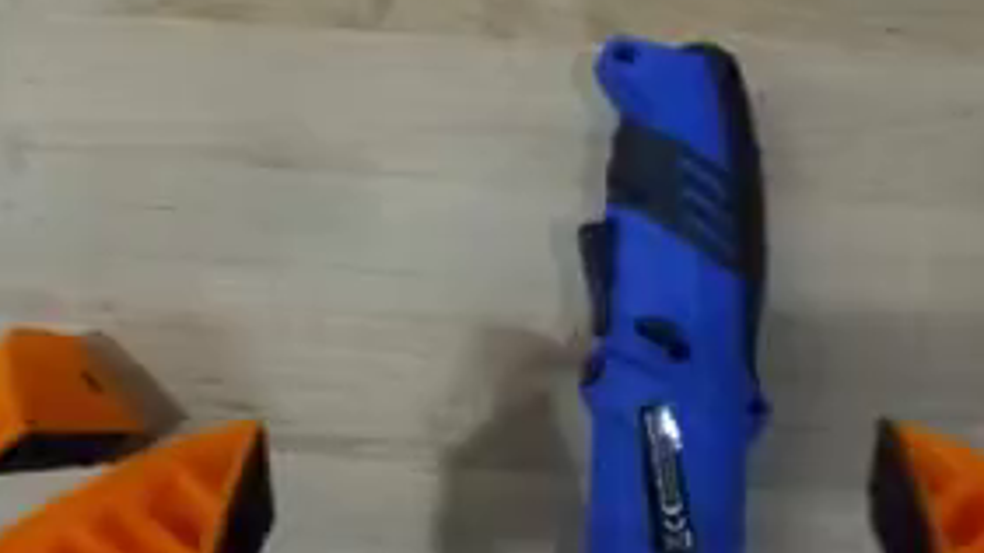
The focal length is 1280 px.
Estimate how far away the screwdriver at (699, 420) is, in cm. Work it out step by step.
Real size: about 5.2 cm
Edges: (586, 420), (761, 420)
Apparent size = 761 - 586 = 175 px
Distance from the camera = focal length * real size / apparent size = 1280 * 5.2 / 175 = 38.0 cm
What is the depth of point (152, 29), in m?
0.41
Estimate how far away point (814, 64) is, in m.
0.41
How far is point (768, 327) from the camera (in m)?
0.41
